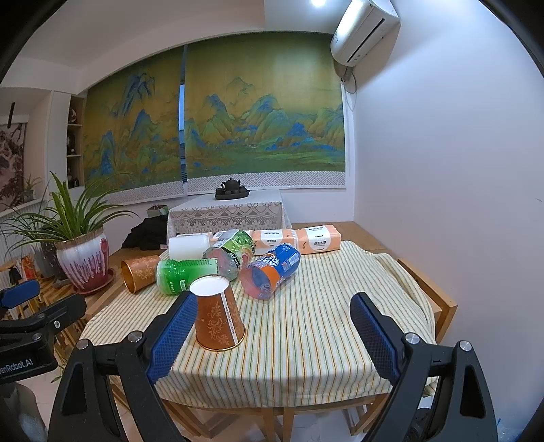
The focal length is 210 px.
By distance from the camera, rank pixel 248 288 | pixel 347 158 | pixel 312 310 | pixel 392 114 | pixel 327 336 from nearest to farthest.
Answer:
pixel 327 336, pixel 312 310, pixel 248 288, pixel 392 114, pixel 347 158

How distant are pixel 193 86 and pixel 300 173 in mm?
1367

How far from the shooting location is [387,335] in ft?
0.229

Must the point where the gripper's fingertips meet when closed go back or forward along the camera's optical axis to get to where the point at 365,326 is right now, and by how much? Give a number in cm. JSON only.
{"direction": "back", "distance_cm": 4.1}

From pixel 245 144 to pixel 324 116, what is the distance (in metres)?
0.771

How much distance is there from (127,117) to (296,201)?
204.3cm

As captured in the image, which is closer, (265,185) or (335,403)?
(335,403)

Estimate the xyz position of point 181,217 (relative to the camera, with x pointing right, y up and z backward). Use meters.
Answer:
(-0.578, 0.113, -1.234)

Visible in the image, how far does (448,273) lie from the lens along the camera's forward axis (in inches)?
27.60

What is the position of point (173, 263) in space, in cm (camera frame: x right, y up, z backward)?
(-18.7, -5.3, -35.9)

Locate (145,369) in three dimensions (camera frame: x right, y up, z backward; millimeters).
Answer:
(-46, -48, -53)

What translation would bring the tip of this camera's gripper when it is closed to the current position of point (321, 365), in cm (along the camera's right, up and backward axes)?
(5.8, -12.2, -8.6)

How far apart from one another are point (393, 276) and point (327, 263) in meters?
0.166

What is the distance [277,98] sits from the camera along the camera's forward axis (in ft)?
5.278

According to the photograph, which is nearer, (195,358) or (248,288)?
(195,358)

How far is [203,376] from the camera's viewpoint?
20.4 centimetres

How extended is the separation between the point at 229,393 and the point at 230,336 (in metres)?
0.082

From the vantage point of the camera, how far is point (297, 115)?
1.665 metres

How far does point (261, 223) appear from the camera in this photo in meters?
1.236

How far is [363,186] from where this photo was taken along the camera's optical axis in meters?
1.676

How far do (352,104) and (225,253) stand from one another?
192.4 centimetres

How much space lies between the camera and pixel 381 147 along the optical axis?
1265 mm

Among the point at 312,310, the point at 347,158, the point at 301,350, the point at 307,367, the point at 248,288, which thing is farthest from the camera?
the point at 347,158

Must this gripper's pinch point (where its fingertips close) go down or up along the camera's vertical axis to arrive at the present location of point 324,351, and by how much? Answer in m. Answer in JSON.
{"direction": "down", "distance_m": 0.114}

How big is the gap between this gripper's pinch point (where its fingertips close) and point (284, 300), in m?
0.239

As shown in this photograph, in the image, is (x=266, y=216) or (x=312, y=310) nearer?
(x=312, y=310)

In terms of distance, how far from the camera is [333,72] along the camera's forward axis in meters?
1.498
